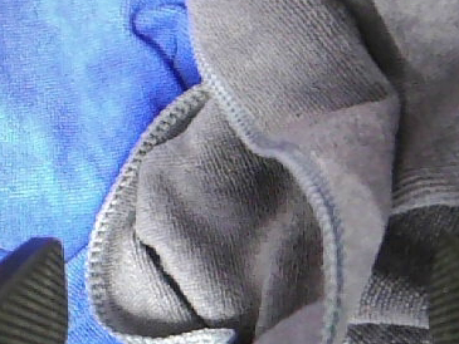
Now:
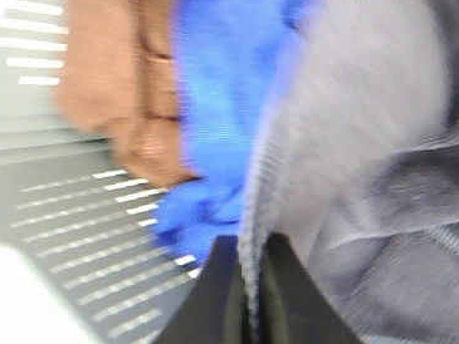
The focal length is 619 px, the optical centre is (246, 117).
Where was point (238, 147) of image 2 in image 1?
[61, 208]
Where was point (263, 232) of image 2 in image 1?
moved
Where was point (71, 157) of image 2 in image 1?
out of view
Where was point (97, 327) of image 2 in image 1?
out of view
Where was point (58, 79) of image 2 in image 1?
out of view
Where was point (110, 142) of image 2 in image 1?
out of view
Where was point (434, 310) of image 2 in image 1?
out of view
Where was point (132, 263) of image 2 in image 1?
out of view
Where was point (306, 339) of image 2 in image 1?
on the gripper
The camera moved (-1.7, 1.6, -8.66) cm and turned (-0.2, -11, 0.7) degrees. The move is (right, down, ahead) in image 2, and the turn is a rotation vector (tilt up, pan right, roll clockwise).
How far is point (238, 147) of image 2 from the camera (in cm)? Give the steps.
In image 1: (61, 208)
Lens distortion: small
With the camera's turn undone = (61, 208) rotated by (0.2, 11, -0.7) degrees = (186, 204)
Disparity in y = 204 - 147 = 57 px
Pixels from centre = 204 - 117 = 87 px
Depth = (focal length * move down - pixels from centre * move ahead) / disparity = (619 * 1.6 - 87 * (-8.66)) / 57 = (990.4 - (-753.42)) / 57 = 1743.82 / 57 = 30.6 cm
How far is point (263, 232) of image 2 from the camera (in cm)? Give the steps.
In image 1: it moved, so can't triangulate
Estimated depth ~ 11.4 cm
